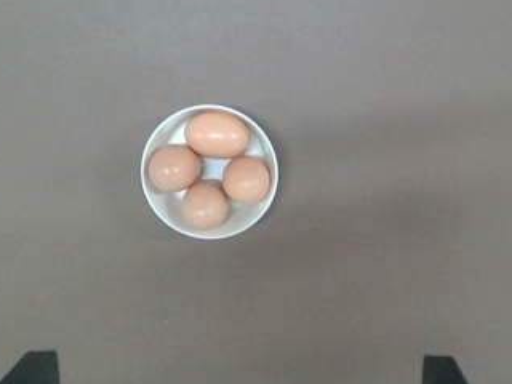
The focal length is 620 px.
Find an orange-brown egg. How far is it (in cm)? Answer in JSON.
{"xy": [245, 176], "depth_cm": 54.1}
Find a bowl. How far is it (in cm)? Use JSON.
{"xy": [167, 205], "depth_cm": 55.3}
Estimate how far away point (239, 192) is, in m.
0.541
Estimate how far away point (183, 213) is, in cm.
54.6
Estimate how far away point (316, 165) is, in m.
0.584
